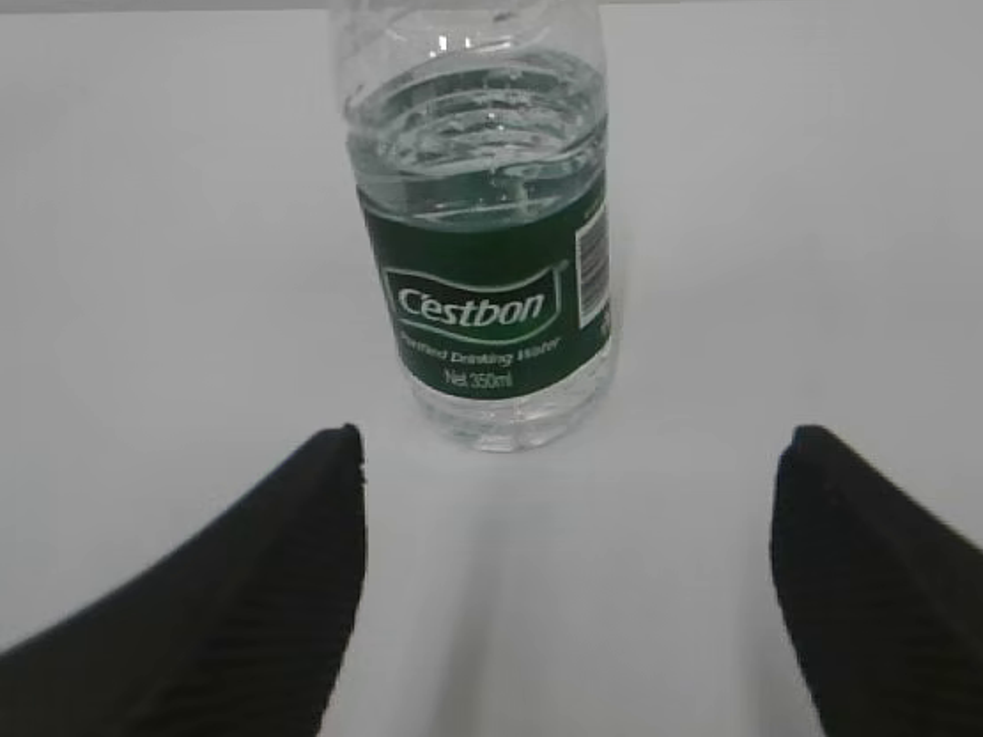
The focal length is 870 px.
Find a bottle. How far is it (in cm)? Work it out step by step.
Position in the image: (470, 62)
Opposite edges: (355, 173), (604, 157)
Size in pixels = √((604 − 355)² + (173 − 157)²) = 250 px
Physical size ≈ 5.6 cm
Depth = focal length × physical size / size in pixels = 870 × 5.6 / 250 = 19.5 cm
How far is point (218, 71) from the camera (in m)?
0.433
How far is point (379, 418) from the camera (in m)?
0.252
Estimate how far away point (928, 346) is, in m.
0.260
